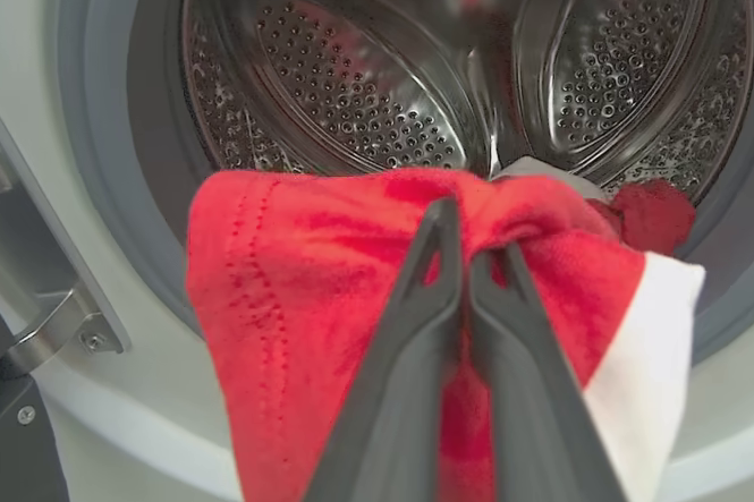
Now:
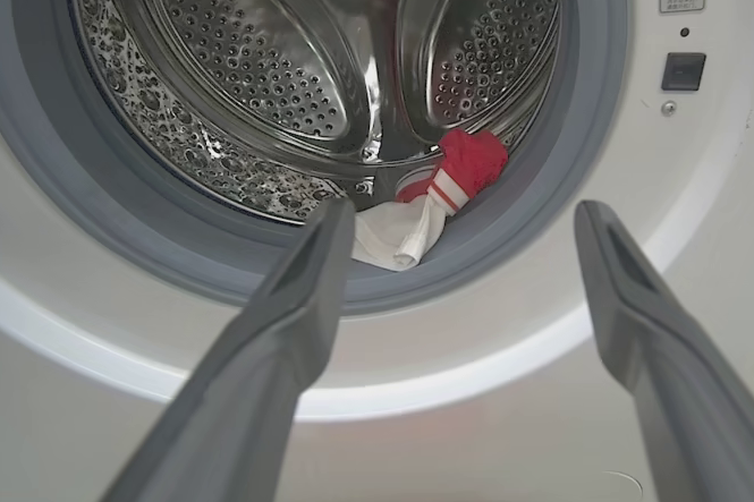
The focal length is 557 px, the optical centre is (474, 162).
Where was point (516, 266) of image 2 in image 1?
[726, 353]
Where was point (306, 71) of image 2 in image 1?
[419, 112]
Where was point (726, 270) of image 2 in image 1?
out of view
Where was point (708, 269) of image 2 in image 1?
out of view
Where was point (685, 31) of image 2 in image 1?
out of view
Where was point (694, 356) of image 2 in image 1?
on the gripper
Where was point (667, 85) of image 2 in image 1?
out of view
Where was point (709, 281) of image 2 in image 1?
out of view
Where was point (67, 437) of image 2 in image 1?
out of view
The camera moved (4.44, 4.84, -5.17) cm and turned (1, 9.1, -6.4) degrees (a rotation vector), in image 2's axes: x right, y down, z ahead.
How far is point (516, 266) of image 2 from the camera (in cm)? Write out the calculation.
In image 1: (726, 353)
Lens distortion: small
Without the rotation = (726, 353) rotated by (-1, -9.1, 6.4) degrees = (605, 374)
Shift in y = 374 − 266 = 108 px
Pixels from centre = 374 − 162 = 212 px
Depth = (focal length × move down − pixels from centre × move ahead) / shift = (557 × 4.84 − 212 × (-5.17)) / 108 = (2695.88 − (-1096.04)) / 108 = 3791.92 / 108 = 35.1 cm
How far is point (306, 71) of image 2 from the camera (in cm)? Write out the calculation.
In image 1: (419, 112)
Lens distortion: small
Without the rotation = (419, 112) rotated by (-1, -9.1, 6.4) degrees = (333, 110)
Shift in y = 110 − 71 = 39 px
Pixels from centre = 110 − 162 = -52 px
Depth = (focal length × move down − pixels from centre × move ahead) / shift = (557 × 4.84 − (-52) × (-5.17)) / 39 = (2695.88 − 268.84) / 39 = 2427.04 / 39 = 62.2 cm
